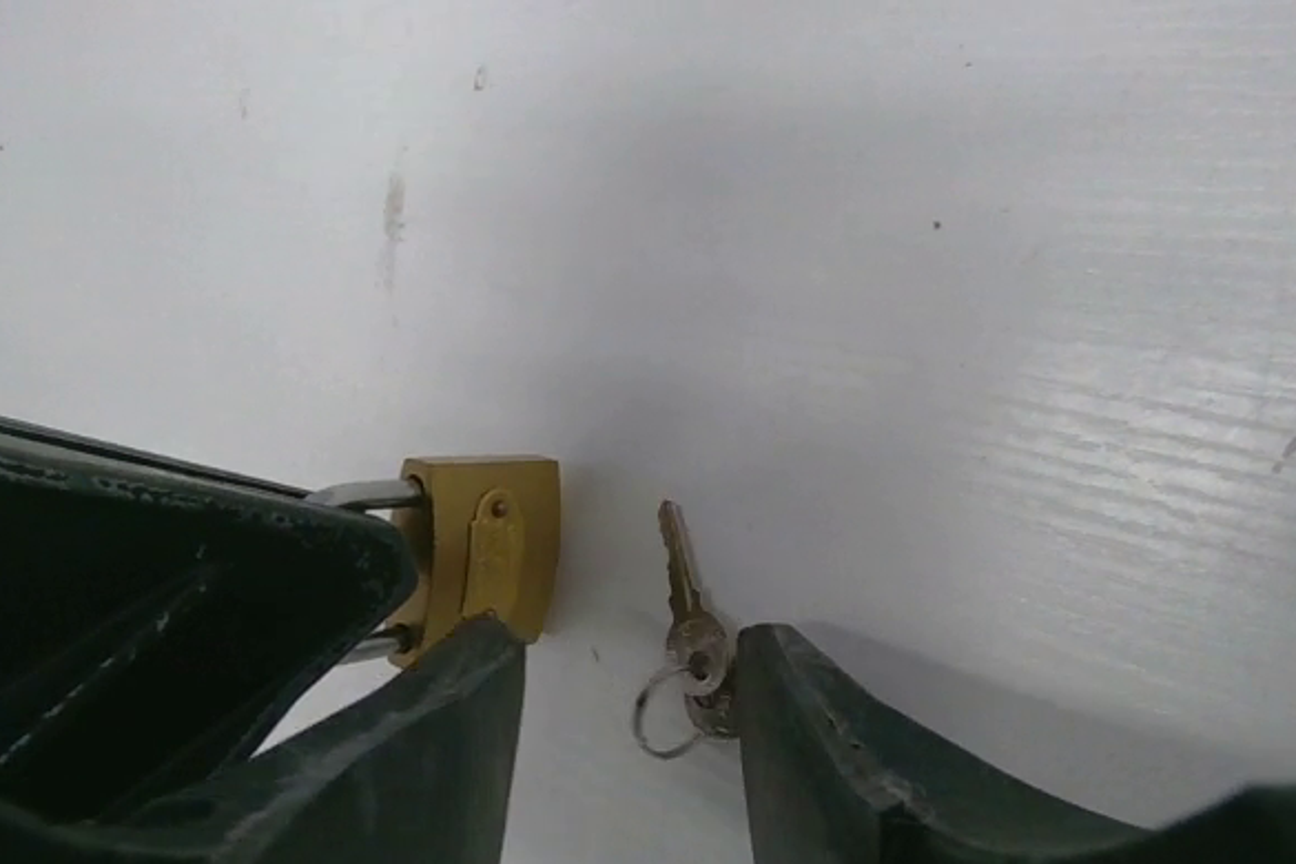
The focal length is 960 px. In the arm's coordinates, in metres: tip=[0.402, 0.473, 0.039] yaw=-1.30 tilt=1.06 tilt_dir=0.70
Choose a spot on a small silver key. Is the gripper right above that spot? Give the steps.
Small silver key: at (676, 581)
Spot straight below the gripper: (701, 636)
Offset right in the image: about -0.005 m
Offset up in the image: about 0.010 m
Image right, in the arm's axes = (cos(yaw), sin(yaw)) = (cos(-1.30), sin(-1.30)) = (0.267, -0.964)
Image up, in the arm's axes = (-sin(yaw), cos(yaw)) = (0.964, 0.267)
Move = offset right * image right + offset up * image up = -0.005 * (0.267, -0.964) + 0.010 * (0.964, 0.267) = (0.008, 0.007) m
Target = tip + move = (0.402, 0.473) + (0.008, 0.007) = (0.410, 0.480) m
Length of the move = sqrt(0.008^2 + 0.007^2) = 0.011 m
Lined up (within 0.02 m)? 0.011 < 0.02, so yes
